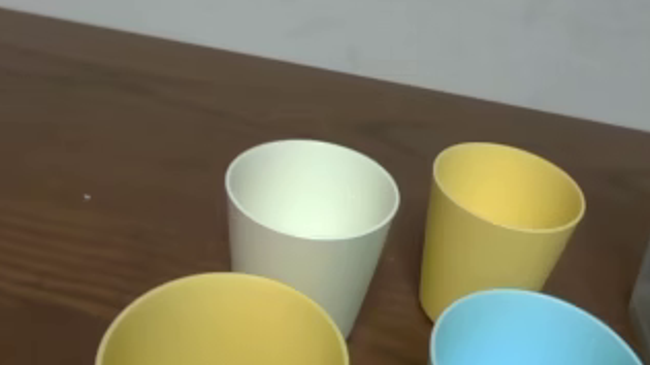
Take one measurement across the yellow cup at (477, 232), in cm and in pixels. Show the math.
Actual span ≈ 6.7 cm
Edges: (426, 226), (567, 245)
Span in the image = √((567 − 426)² + (245 − 226)²) = 142 px
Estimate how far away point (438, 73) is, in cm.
58.9
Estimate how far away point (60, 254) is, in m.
0.353
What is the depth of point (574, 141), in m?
0.569
